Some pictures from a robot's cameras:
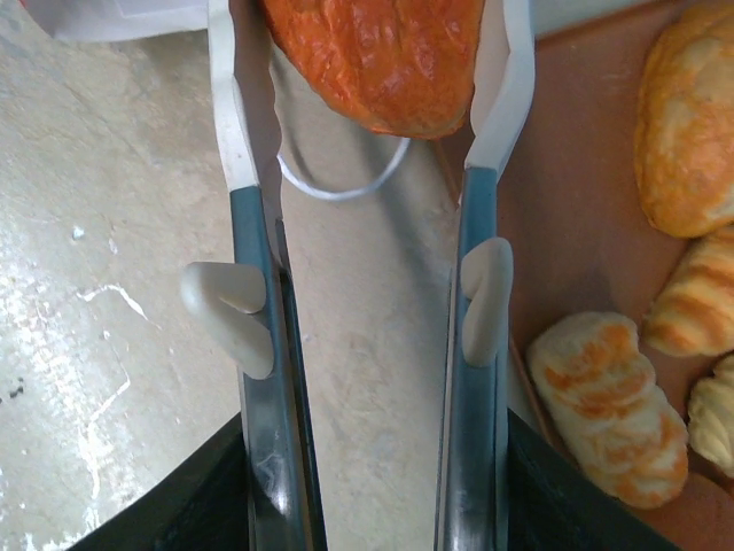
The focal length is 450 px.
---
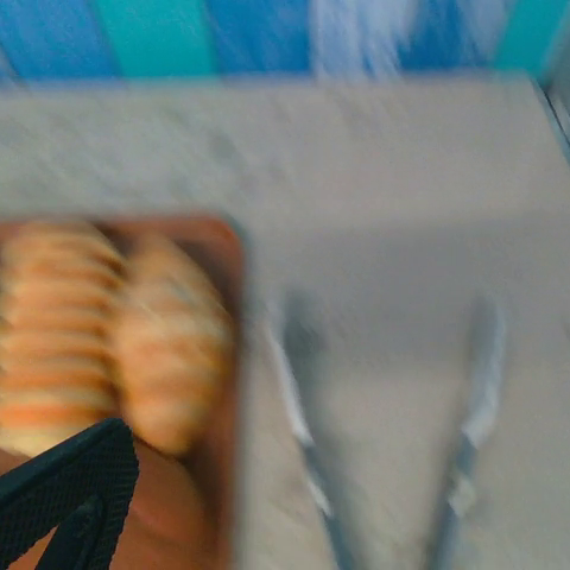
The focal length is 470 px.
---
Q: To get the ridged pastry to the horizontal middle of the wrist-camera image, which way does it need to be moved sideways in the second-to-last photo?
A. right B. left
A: B.
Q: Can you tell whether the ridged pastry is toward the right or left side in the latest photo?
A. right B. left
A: B.
